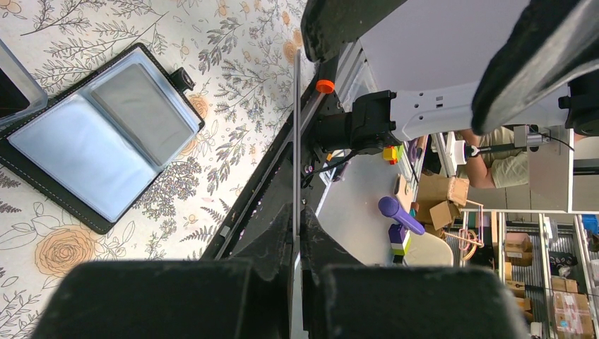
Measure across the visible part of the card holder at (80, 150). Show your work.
Real span ≈ 15.6 cm
Opposite edges: (43, 193), (159, 65)
Apparent span = sqrt((159 - 43)^2 + (193 - 65)^2) = 173 px
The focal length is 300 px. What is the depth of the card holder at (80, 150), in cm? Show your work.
Depth = focal length * real span / apparent span = 300 * 15.6 / 173 = 27.1 cm
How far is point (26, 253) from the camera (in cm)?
22.2
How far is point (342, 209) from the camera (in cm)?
60.8
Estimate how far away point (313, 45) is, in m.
0.085
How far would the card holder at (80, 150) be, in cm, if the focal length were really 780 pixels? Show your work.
Depth = focal length * real span / apparent span = 780 * 15.6 / 173 = 70.3 cm
